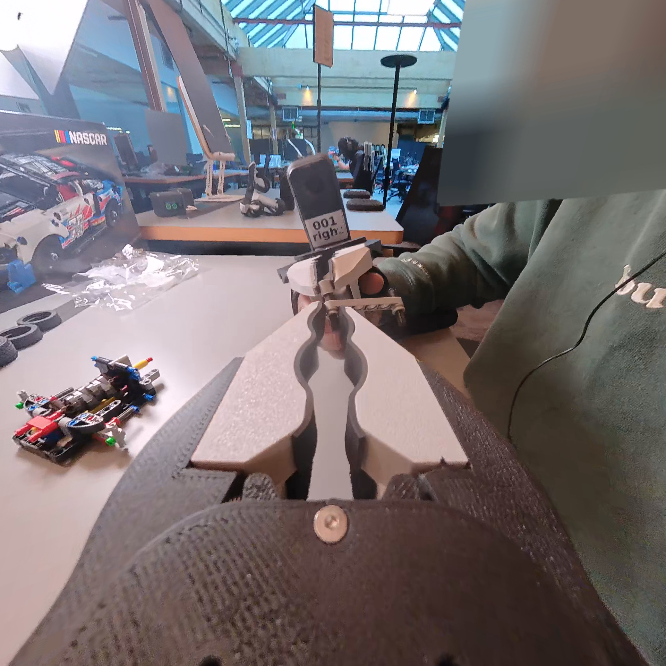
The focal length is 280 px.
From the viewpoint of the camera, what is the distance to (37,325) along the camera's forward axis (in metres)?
0.381

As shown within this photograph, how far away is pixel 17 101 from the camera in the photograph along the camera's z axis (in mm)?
459

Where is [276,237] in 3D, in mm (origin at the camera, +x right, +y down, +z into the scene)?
(-138, -232, 682)

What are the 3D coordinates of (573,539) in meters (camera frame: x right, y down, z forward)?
(0.146, 0.126, 0.169)

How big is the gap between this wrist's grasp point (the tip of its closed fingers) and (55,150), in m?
0.629

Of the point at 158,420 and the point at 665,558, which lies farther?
the point at 158,420

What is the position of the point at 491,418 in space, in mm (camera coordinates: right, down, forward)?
(142, 77, 250)

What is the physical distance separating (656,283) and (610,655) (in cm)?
19.9

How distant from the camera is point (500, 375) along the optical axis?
0.831ft

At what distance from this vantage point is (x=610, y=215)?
20.0 cm

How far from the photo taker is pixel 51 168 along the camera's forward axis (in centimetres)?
46.4

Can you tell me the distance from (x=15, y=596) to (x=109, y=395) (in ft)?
0.475

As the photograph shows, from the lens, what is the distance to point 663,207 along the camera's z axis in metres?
0.163

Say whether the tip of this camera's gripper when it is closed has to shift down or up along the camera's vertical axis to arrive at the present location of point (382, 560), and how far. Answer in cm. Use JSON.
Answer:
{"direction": "down", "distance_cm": 5.2}

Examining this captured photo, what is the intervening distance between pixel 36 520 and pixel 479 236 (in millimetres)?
513

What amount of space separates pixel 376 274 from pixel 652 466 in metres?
0.190

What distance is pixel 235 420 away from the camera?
0.242ft

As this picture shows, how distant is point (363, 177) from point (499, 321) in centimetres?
364.2

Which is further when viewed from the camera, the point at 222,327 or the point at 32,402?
the point at 222,327

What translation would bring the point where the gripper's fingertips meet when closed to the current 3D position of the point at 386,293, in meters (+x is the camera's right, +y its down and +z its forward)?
(0.044, -0.018, 0.080)

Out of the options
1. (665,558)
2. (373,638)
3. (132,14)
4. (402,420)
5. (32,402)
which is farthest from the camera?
(132,14)

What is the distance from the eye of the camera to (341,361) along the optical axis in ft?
1.114

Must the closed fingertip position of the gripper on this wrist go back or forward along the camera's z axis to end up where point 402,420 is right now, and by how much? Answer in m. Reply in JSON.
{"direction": "back", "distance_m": 0.078}

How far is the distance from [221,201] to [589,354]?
47.53 inches

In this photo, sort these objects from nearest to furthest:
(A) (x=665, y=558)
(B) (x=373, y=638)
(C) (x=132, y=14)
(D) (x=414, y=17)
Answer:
(B) (x=373, y=638), (A) (x=665, y=558), (C) (x=132, y=14), (D) (x=414, y=17)

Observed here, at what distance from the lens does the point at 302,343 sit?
102 millimetres
